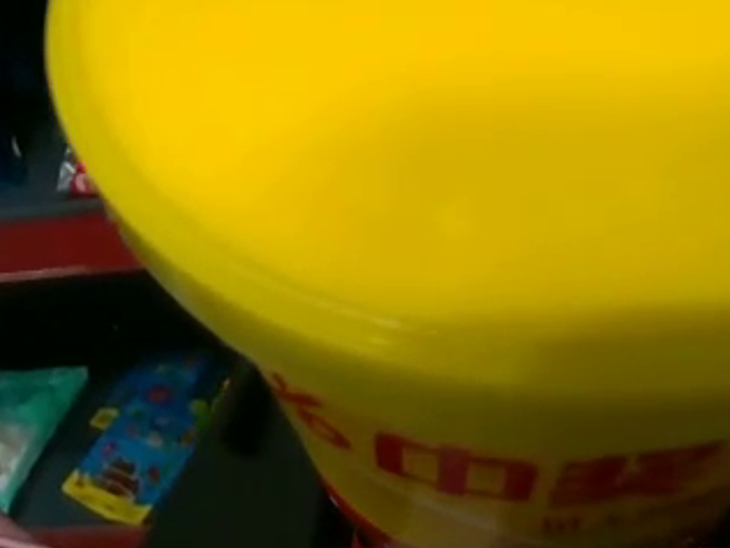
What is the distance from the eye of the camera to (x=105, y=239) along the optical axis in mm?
536

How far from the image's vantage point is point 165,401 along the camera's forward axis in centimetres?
94.1

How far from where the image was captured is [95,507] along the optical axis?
2.847ft

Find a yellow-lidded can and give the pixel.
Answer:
[583,84]

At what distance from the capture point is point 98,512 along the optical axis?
2.855 ft

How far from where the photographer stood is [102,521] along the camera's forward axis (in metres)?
0.874

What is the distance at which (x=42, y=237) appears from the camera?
55.0cm

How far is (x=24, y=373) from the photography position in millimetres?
1047
